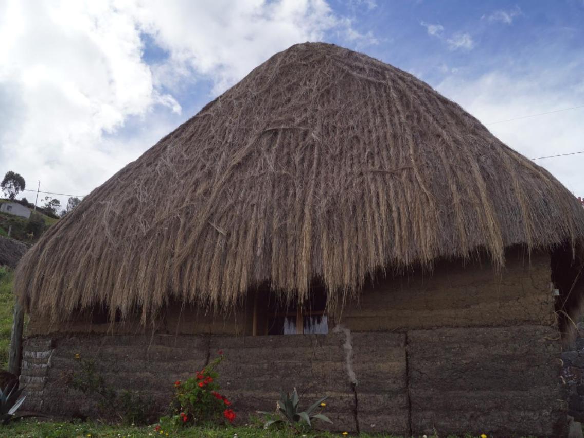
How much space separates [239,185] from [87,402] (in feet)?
10.7

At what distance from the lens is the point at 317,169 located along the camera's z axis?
5.69 m

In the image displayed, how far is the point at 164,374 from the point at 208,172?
2.55 metres

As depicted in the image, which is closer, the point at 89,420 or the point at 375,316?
the point at 375,316

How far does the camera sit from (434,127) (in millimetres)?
5636

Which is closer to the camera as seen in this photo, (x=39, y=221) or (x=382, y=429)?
(x=382, y=429)

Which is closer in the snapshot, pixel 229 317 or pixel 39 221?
pixel 229 317

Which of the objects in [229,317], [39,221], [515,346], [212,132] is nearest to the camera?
[515,346]

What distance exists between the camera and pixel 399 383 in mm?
4663

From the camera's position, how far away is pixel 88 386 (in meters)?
5.79

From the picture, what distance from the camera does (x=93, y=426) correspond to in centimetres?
523

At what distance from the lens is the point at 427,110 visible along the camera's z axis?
601 cm

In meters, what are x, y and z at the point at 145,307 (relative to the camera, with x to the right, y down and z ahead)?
(-1.60, 0.96, 5.37)

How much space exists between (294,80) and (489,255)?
4037 mm

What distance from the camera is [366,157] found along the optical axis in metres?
5.57

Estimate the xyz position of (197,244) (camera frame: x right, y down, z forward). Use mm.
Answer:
(-1060, 288, 5485)

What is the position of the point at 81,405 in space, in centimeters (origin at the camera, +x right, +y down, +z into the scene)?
(-260, 230, 607)

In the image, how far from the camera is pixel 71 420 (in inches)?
237

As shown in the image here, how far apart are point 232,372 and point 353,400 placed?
4.45 feet

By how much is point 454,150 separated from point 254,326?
9.80 ft

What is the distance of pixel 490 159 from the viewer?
5063 mm

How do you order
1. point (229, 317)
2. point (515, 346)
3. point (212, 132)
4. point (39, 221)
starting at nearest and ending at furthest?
point (515, 346) → point (229, 317) → point (212, 132) → point (39, 221)

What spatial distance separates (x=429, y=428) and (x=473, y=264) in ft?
5.24
